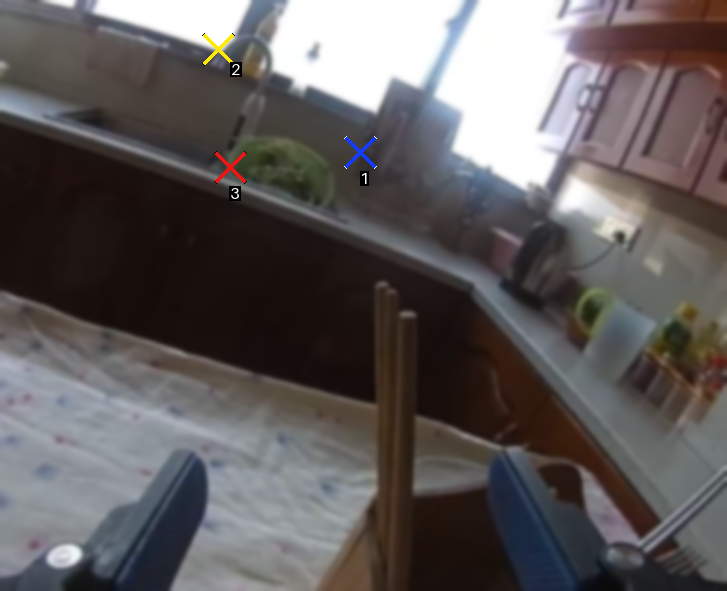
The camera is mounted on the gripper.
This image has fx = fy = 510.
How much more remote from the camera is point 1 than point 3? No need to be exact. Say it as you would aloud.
One foot
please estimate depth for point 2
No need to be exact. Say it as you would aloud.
Five feet
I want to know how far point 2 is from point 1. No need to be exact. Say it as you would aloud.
Two feet
